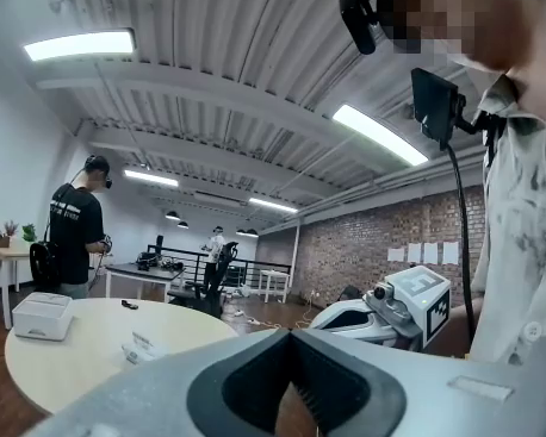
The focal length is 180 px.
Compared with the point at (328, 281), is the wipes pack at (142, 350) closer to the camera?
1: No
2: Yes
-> 2
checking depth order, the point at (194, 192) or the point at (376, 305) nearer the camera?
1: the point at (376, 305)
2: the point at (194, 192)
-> 1
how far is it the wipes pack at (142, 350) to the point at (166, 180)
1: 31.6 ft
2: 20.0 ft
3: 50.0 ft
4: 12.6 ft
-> 4
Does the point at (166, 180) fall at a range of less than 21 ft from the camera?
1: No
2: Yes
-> 2
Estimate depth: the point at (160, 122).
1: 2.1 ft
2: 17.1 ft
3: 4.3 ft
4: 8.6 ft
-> 4
